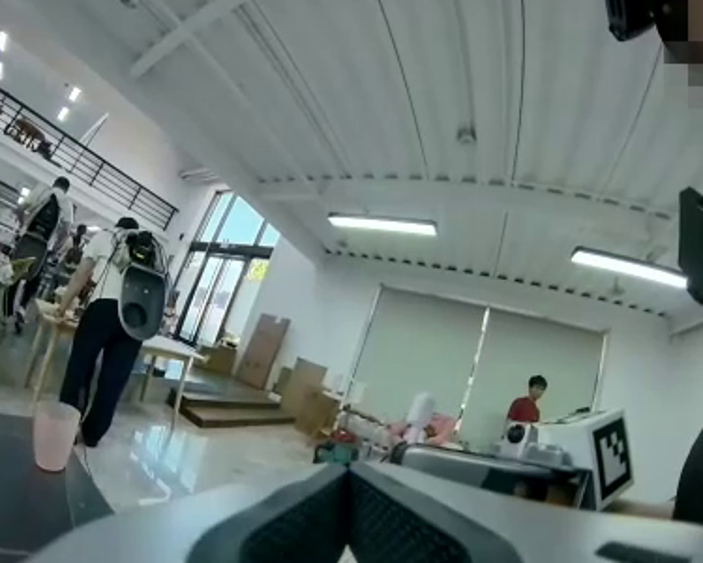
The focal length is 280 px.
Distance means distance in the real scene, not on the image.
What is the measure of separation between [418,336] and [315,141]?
2.683 metres

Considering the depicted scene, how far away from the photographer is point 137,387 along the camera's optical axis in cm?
214.8

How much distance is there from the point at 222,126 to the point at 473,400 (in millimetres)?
4042

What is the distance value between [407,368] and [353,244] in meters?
1.880

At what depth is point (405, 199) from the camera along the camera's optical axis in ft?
8.157

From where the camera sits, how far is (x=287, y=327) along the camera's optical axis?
4253 millimetres

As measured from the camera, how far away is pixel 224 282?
216.38 inches

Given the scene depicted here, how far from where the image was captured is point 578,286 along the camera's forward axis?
288.7 centimetres

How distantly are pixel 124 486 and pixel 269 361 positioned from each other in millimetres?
3090

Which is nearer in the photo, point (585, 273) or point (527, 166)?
point (527, 166)

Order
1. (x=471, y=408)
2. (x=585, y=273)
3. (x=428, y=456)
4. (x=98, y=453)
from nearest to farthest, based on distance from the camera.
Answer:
1. (x=428, y=456)
2. (x=98, y=453)
3. (x=585, y=273)
4. (x=471, y=408)

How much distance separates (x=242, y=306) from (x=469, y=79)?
15.906ft

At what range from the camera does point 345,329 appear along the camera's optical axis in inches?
158.96

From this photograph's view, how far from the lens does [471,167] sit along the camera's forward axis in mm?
2034

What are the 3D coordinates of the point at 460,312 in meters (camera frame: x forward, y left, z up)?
(3.653, -1.458, -0.389)

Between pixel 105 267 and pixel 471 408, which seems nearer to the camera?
pixel 105 267

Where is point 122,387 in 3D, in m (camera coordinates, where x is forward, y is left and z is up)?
(1.340, 1.389, -0.596)

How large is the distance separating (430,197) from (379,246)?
5.171ft

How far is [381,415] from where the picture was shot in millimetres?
3487

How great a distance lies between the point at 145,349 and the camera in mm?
1757

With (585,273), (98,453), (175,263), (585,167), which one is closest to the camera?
(98,453)

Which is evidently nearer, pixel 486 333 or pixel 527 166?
pixel 527 166

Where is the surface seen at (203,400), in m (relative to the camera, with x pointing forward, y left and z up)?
(2.560, 1.554, -1.207)
